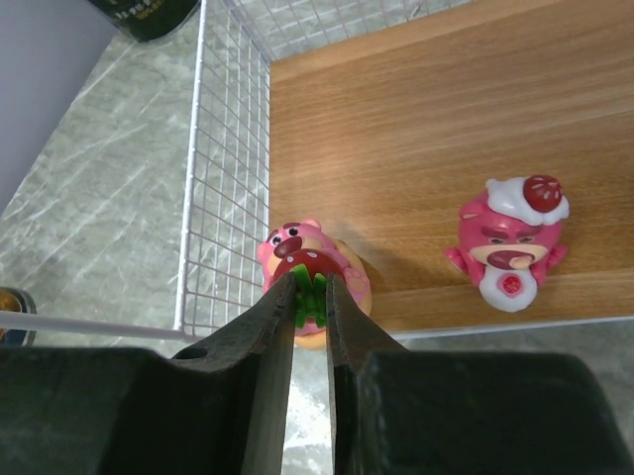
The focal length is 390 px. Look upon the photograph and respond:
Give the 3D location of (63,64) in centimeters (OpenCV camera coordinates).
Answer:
(-25.3, -16.6, 37.4)

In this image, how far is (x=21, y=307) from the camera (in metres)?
0.295

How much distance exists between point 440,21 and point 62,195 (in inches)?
12.87

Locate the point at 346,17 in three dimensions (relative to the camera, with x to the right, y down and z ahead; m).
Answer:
(0.016, -0.157, 0.279)

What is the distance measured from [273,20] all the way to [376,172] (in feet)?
0.522

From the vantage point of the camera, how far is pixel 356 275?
17.4cm

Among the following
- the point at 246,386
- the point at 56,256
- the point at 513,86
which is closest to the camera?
the point at 246,386

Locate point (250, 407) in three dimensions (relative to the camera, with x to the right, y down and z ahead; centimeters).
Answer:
(-1.2, 2.8, 6.4)

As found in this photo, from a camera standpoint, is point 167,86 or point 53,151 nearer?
point 167,86

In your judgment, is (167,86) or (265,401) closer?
(265,401)

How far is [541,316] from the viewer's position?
17.5cm

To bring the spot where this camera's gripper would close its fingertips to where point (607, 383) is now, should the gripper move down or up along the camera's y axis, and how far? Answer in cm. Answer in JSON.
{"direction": "down", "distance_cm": 4.7}

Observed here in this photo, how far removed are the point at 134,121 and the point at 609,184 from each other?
0.337 meters

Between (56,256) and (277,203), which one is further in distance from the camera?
(56,256)

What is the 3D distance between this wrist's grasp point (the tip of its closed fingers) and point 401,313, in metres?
0.068

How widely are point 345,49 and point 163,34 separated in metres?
0.186

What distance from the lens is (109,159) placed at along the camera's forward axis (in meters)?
0.324

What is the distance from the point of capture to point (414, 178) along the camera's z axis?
0.700 feet

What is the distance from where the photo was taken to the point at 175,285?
0.265 metres

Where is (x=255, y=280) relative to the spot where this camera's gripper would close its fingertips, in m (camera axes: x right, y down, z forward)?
(-0.038, 0.010, 0.095)

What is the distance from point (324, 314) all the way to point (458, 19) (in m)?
0.196

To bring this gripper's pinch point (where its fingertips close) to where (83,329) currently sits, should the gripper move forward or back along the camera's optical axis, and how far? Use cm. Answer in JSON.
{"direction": "back", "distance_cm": 3.3}

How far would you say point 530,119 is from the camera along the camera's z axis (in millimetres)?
201

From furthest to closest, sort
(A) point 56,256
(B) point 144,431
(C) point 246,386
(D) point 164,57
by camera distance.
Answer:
(D) point 164,57 → (A) point 56,256 → (C) point 246,386 → (B) point 144,431

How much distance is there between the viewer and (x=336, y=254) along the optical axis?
17.4 cm

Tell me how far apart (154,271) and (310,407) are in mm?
146

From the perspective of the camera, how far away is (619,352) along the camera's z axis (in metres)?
0.172
